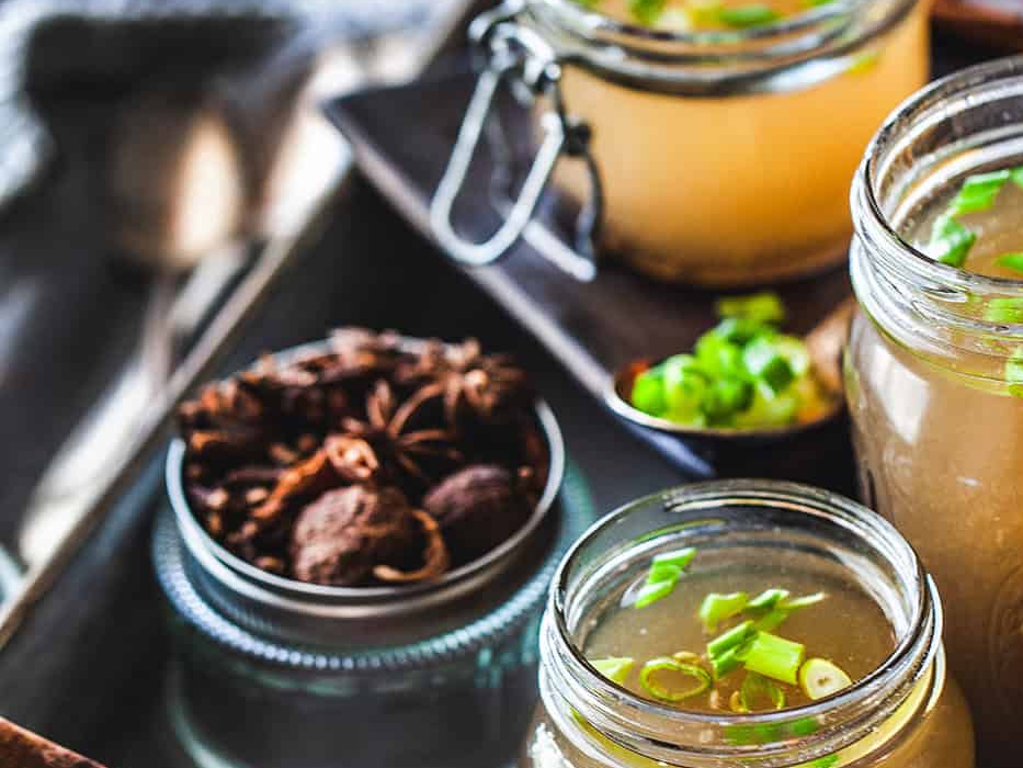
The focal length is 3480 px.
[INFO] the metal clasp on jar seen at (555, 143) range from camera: 70.3 centimeters
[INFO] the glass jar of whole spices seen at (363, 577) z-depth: 65.5 centimeters
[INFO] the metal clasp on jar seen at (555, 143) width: 2.9 centimeters
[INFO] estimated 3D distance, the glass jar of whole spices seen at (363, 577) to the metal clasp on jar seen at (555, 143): 10.5 centimeters
